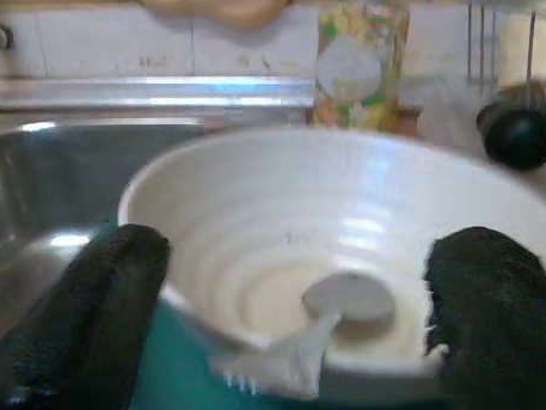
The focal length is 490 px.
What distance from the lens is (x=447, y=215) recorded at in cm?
22.2

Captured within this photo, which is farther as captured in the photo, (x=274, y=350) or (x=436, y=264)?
(x=274, y=350)

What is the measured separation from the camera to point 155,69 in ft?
1.890

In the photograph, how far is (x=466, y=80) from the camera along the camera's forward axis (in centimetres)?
54.2

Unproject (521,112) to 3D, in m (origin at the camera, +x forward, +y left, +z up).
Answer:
(0.335, -0.172, 0.064)

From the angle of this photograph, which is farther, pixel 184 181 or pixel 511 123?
pixel 511 123

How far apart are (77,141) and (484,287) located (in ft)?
1.671

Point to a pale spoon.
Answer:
[339,301]

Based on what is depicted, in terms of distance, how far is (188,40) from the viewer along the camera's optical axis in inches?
21.98

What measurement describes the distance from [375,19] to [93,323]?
0.400 metres

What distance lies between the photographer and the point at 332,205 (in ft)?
0.809

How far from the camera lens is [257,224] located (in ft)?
0.786

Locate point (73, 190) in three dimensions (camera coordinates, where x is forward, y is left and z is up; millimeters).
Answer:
(539, 227, 16)

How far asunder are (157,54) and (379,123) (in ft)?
0.940

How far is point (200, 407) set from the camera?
6.67 inches

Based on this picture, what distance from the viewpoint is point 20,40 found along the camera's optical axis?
1.874 ft

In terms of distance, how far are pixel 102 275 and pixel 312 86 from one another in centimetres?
50.2

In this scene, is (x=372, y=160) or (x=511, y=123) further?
(x=511, y=123)
